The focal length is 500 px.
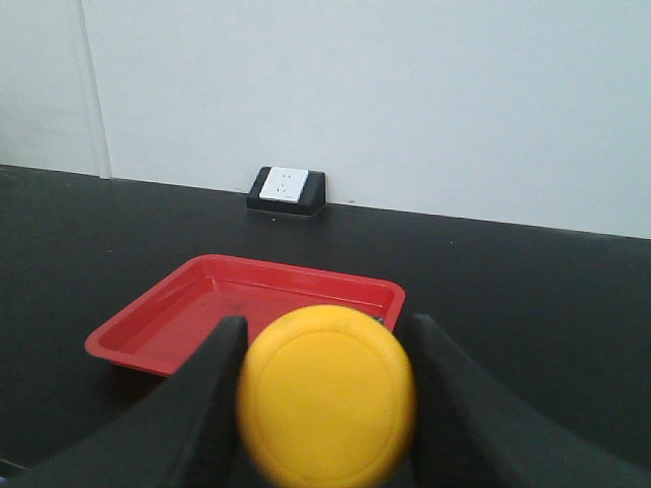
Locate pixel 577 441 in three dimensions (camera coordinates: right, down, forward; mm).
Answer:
(35, 30, 71)

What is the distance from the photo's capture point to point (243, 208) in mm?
1067

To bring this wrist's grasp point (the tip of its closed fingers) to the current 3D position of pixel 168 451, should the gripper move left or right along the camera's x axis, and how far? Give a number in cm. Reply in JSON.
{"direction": "left", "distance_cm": 2.1}

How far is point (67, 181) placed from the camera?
1256 millimetres

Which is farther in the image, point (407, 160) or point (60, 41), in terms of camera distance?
point (60, 41)

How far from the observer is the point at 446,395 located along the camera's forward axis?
3.35 inches

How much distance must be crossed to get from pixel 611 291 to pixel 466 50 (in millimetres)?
468

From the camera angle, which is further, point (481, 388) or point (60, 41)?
point (60, 41)

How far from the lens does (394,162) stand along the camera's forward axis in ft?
3.35

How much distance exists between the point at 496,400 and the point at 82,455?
6.1 centimetres

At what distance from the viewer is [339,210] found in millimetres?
1052

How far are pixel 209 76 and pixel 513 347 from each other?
0.82 meters

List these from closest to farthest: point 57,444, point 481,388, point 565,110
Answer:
point 481,388 → point 57,444 → point 565,110

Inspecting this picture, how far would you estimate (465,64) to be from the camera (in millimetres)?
908

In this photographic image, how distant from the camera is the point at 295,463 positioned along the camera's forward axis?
0.10 m

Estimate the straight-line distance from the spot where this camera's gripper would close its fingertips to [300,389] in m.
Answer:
0.02

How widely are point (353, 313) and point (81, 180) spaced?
1.30 m

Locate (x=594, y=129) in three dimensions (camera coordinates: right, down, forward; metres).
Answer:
(0.466, -0.171, 0.881)

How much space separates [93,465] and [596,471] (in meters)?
0.06

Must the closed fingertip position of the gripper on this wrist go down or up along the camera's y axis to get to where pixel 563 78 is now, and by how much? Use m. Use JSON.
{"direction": "up", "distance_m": 0.285}

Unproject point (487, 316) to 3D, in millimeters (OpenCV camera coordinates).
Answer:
(218, 120, 682)

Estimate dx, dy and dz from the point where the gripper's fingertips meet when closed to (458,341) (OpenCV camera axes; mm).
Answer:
(165, 112, 511)

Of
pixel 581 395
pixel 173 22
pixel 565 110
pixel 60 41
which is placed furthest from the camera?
pixel 60 41

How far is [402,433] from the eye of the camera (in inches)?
3.95

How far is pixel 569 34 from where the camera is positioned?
0.84 meters

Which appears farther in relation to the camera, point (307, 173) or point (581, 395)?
point (307, 173)

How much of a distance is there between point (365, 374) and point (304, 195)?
941 mm
